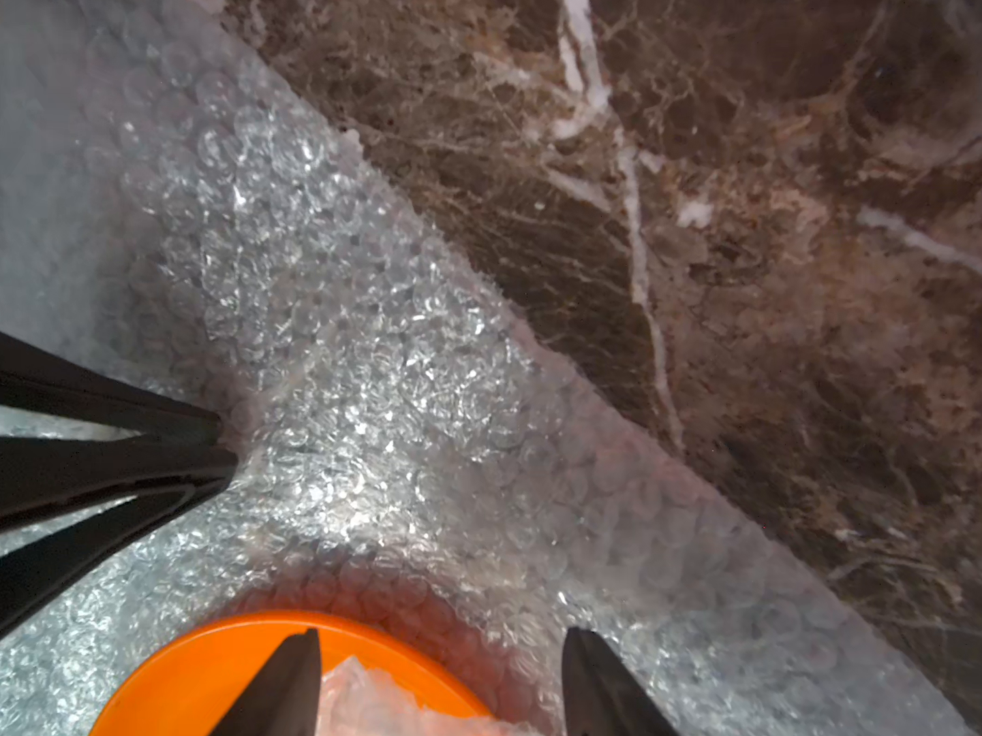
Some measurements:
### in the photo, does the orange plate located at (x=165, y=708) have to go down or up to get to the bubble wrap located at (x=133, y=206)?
up

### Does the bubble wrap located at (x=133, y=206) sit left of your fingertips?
yes

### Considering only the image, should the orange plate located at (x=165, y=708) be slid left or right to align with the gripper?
right

